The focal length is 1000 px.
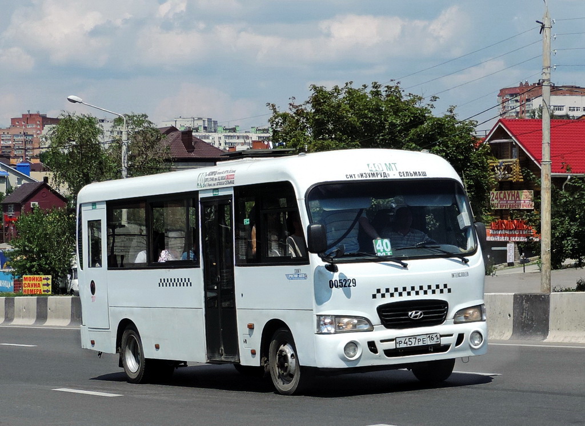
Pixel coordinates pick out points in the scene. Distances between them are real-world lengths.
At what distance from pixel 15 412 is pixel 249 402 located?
2.39 meters

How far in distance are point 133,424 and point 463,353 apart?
11.8ft

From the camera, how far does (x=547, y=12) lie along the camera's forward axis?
82.9 feet

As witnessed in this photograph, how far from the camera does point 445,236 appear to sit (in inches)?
427

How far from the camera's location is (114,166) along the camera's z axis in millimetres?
48844

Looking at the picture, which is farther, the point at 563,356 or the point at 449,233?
the point at 563,356

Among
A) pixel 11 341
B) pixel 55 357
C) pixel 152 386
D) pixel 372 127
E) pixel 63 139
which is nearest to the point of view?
pixel 152 386

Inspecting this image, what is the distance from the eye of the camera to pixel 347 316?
10125 mm

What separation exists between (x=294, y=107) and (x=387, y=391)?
4891 centimetres

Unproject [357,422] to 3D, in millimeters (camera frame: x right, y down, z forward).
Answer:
(553, 1774, 8469)

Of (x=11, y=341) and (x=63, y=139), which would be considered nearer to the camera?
(x=11, y=341)

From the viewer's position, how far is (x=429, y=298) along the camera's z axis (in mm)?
10375

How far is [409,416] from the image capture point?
8.76 m

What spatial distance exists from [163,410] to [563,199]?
1912cm

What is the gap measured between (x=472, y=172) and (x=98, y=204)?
1847 inches

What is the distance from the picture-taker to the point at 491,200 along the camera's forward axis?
6875 cm

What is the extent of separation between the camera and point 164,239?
1305cm

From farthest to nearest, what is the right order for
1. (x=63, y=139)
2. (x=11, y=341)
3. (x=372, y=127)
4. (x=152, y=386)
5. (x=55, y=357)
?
(x=372, y=127) > (x=63, y=139) > (x=11, y=341) > (x=55, y=357) > (x=152, y=386)

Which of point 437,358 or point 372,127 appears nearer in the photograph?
point 437,358

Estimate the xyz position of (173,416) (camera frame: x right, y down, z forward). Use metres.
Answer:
(-1.13, 1.94, 9.59)

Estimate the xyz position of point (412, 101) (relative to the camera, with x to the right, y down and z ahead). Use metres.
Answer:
(7.07, -6.53, 58.91)

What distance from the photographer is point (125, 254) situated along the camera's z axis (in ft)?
46.0

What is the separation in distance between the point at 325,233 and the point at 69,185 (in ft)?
133
